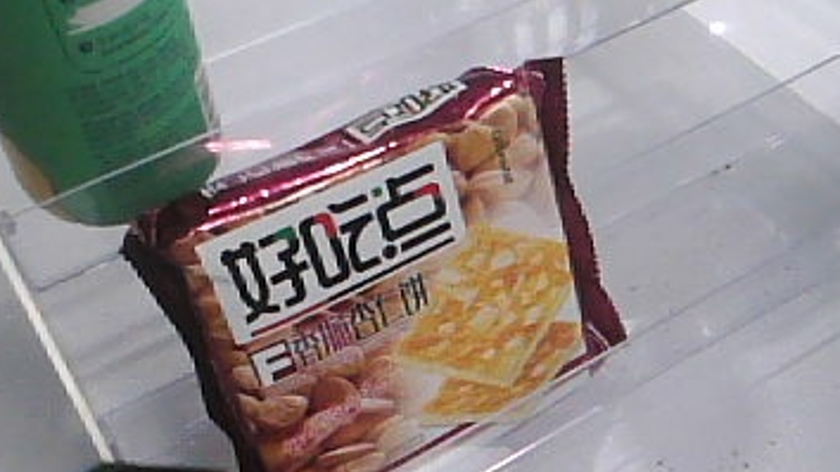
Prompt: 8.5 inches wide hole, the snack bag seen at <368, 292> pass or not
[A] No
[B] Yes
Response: [B] Yes

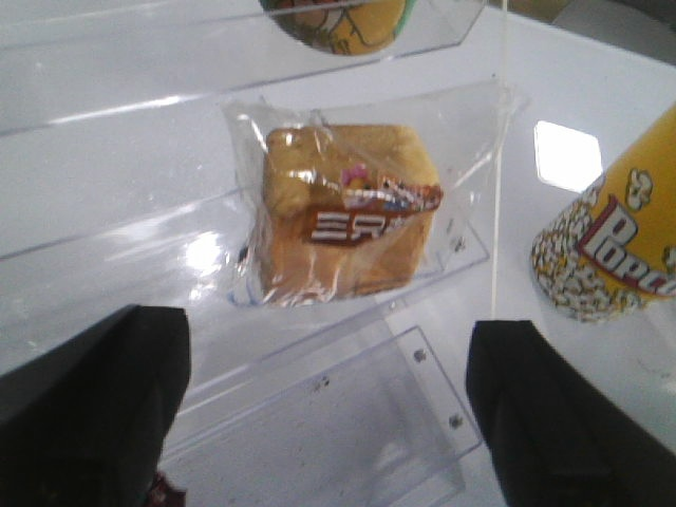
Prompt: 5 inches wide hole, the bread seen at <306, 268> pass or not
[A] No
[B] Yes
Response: [B] Yes

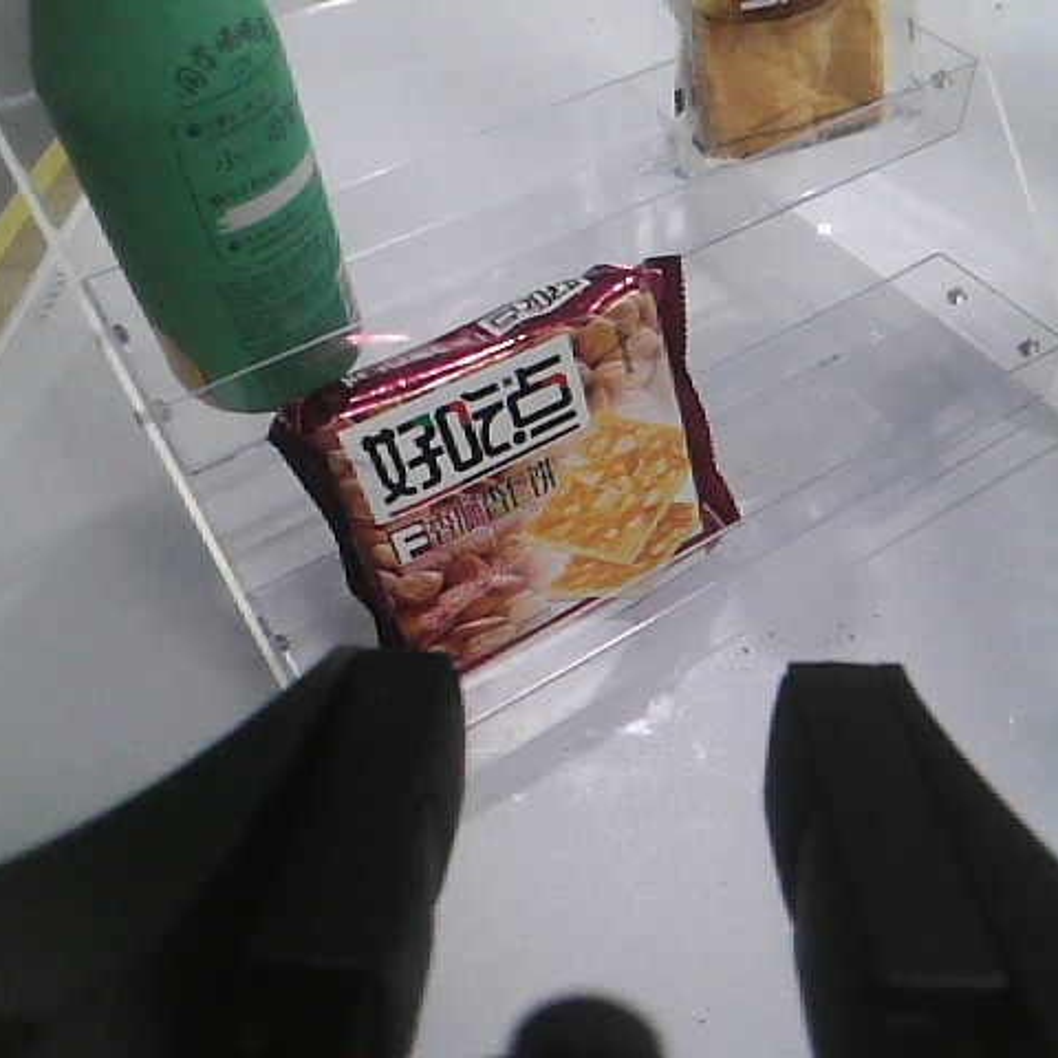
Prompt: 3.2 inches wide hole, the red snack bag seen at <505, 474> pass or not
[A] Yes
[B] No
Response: [B] No

